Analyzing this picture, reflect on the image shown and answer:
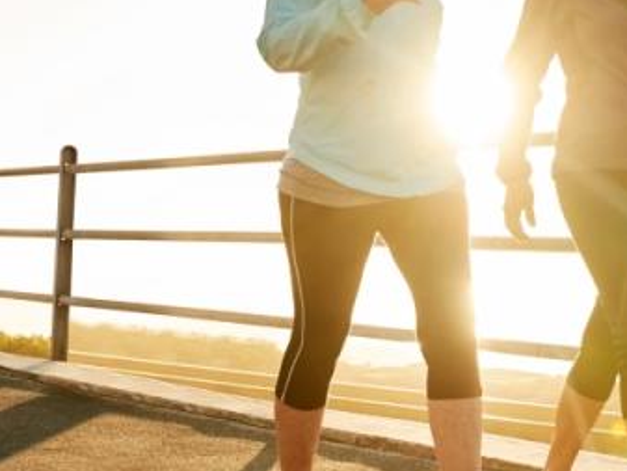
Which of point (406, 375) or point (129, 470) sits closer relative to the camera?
point (129, 470)

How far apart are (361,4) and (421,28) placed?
0.26 meters

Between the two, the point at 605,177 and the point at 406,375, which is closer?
the point at 605,177

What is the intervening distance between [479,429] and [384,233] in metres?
0.51

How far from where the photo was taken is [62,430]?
554 cm

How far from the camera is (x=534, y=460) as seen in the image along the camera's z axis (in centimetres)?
431

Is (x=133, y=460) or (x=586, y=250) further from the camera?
(x=133, y=460)

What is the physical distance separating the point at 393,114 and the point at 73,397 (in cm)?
387

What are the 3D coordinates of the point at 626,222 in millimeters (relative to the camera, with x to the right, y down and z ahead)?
(753, -30, 3228)

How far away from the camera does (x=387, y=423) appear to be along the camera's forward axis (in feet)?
17.4

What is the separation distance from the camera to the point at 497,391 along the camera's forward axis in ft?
58.4

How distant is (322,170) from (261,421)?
2518mm

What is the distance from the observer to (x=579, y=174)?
330cm

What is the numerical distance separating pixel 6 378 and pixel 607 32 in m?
4.89

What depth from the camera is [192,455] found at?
4.89 m

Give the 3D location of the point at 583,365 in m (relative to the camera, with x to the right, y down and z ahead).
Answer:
(0.69, 0.34, 3.46)

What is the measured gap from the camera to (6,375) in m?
7.45

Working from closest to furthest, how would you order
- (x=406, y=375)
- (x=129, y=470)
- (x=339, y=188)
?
(x=339, y=188) < (x=129, y=470) < (x=406, y=375)

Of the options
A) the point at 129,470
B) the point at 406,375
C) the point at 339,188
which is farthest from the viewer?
the point at 406,375

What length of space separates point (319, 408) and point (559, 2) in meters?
1.17

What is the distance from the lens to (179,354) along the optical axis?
26.1 meters

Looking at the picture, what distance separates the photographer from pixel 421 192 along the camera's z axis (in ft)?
10.3

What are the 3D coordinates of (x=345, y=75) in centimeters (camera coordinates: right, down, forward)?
(7, -37, 312)
